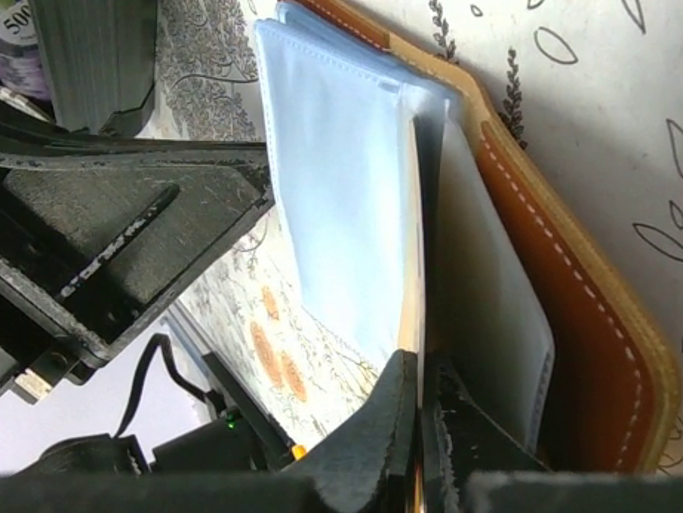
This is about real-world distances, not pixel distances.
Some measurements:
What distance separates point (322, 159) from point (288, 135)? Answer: 0.6in.
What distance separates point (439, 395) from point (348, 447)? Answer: 1.0in.
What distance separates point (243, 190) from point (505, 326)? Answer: 4.4in.
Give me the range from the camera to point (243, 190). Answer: 8.0in.
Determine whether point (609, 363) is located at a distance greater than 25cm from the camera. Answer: No.
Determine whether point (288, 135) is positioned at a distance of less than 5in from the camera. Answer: No.
